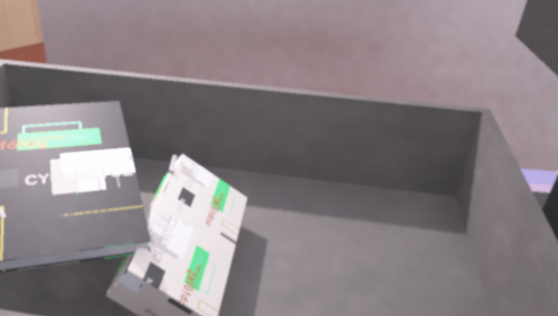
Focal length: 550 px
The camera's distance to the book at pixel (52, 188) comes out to 18.6 in.
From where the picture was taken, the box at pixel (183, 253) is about 18.9 in away.
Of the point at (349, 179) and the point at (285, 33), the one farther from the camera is the point at (285, 33).
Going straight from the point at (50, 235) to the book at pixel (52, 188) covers 2.2 in.
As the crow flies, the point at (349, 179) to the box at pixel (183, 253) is 11.4 in.
